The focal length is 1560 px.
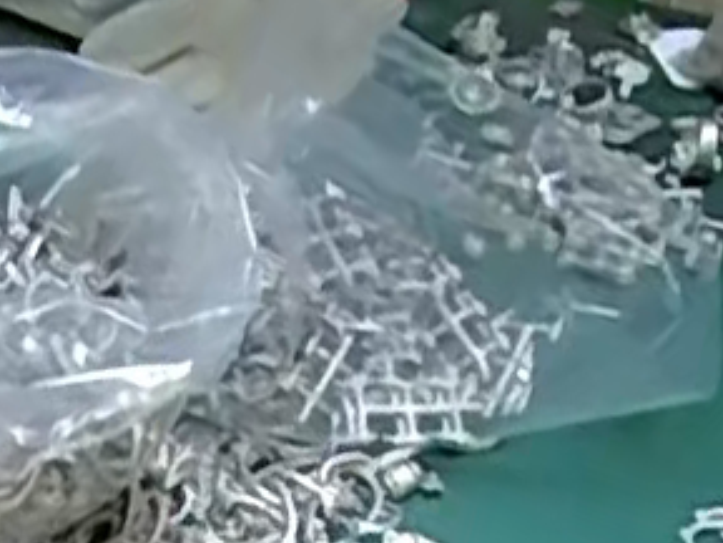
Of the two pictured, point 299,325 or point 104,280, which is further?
point 299,325

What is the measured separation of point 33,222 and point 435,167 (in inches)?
11.11

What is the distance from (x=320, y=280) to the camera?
0.56 m

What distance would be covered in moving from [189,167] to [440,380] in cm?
15.4

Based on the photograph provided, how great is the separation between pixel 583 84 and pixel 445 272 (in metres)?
0.25

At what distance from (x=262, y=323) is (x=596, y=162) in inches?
8.00

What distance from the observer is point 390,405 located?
0.55 m

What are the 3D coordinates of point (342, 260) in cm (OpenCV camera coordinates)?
(-0.7, -0.4, 55.9)

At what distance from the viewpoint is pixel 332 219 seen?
0.56m

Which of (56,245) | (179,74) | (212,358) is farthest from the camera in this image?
(179,74)

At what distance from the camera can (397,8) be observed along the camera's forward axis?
2.686 feet

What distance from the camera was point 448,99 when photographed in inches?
30.29

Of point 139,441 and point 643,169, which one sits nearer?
point 139,441

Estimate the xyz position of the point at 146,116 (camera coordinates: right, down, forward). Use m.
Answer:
(-0.061, -0.044, 0.439)

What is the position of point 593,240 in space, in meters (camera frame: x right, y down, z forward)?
(0.099, -0.013, 0.668)

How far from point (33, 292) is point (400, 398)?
15.4 centimetres

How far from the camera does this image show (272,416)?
0.54 meters

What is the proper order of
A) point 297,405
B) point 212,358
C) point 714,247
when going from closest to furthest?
point 212,358 → point 297,405 → point 714,247

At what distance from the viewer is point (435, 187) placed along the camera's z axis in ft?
2.29

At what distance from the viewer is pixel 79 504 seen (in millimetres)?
441

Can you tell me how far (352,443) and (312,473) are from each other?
0.062ft

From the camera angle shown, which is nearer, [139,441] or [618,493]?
[139,441]

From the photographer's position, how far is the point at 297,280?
551 mm
